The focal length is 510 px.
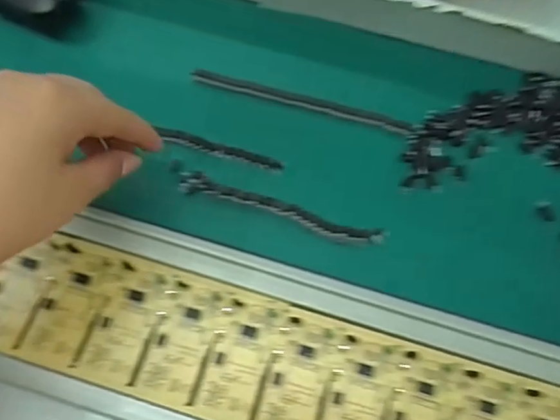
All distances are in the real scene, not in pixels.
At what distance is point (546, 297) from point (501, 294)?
1.01 inches

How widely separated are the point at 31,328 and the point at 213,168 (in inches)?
5.67

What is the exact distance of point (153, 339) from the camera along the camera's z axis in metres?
0.29

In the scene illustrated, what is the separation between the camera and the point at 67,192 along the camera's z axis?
23.9 centimetres

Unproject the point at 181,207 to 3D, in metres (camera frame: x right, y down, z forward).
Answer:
(-0.063, -0.001, 0.324)

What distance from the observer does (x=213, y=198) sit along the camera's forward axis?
319 mm

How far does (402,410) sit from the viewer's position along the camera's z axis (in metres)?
0.28

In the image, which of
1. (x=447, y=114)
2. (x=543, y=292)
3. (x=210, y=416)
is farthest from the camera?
(x=447, y=114)

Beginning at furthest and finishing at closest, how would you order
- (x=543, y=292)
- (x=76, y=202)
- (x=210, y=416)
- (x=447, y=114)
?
(x=447, y=114), (x=543, y=292), (x=210, y=416), (x=76, y=202)

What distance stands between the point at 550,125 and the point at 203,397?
0.939ft

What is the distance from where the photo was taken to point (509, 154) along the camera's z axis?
0.34 metres

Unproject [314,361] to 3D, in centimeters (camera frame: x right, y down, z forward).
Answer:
(2.0, 8.7, 29.3)

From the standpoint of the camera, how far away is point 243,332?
297mm

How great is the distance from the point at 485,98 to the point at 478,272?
0.12m

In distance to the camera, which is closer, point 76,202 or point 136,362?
point 76,202

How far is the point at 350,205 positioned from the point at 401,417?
0.13 m

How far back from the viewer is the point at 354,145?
0.33 metres

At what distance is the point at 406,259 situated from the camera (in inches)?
12.57

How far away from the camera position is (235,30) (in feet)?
1.23

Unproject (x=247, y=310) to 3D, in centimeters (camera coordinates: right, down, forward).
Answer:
(-1.9, 6.0, 30.2)

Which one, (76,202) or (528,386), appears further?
(528,386)

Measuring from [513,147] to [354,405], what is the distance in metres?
0.20

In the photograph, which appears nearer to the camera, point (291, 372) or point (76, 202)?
point (76, 202)
